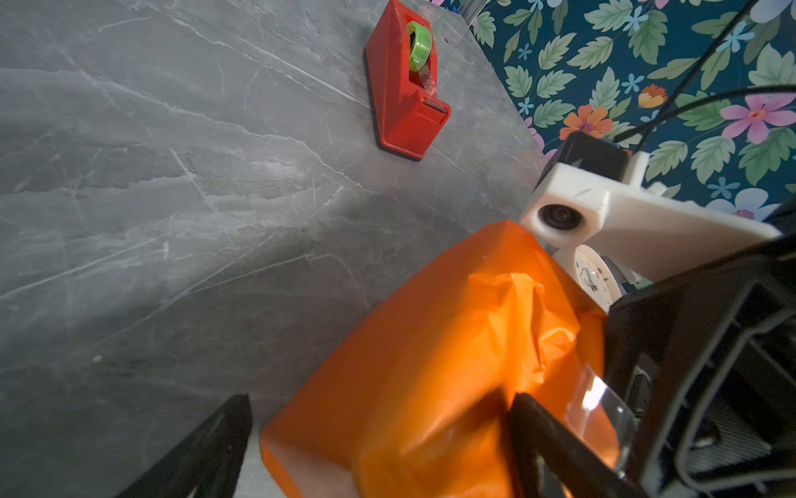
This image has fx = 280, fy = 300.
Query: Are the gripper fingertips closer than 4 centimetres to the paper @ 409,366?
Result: Yes.
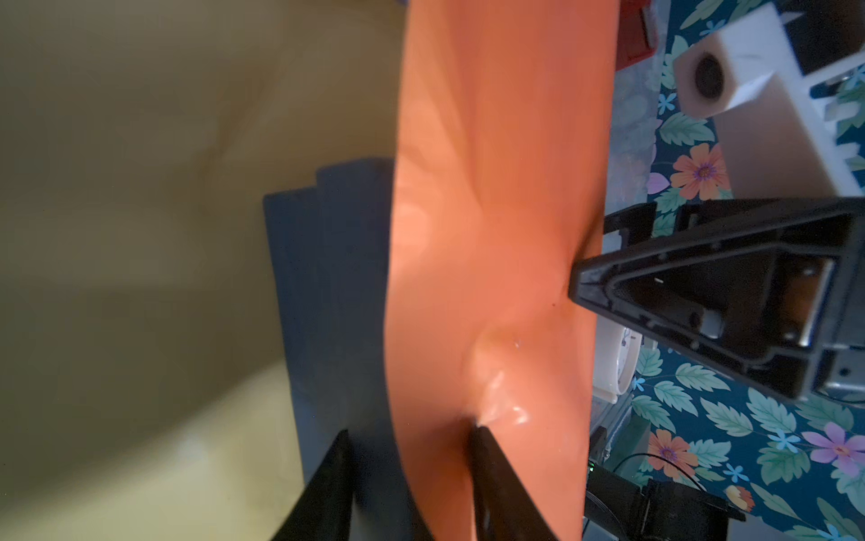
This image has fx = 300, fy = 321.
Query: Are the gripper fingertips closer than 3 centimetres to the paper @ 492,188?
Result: No.
